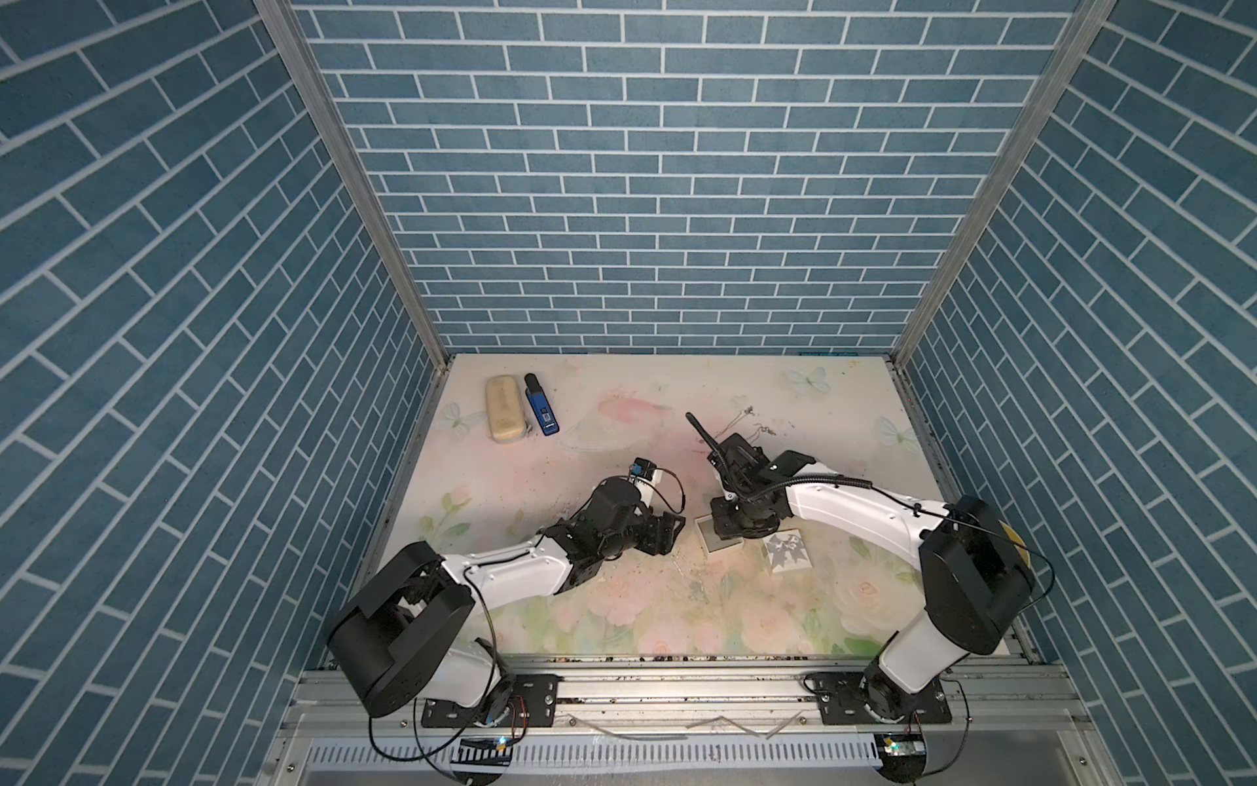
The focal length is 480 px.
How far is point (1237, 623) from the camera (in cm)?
55.7
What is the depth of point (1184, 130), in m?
0.603
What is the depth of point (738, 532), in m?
0.786
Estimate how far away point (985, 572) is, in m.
0.490
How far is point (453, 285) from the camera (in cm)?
110.6
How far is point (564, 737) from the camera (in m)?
0.726
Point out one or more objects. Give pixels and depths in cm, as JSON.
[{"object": "beige zippered pencil case", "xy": [505, 412], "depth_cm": 107.6}, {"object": "aluminium front rail", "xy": [626, 720], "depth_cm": 74.4}]
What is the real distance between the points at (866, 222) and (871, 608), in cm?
75.0
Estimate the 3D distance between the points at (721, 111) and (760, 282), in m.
0.379
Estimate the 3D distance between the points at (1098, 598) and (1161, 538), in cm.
14.8
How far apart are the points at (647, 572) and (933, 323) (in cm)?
88.5
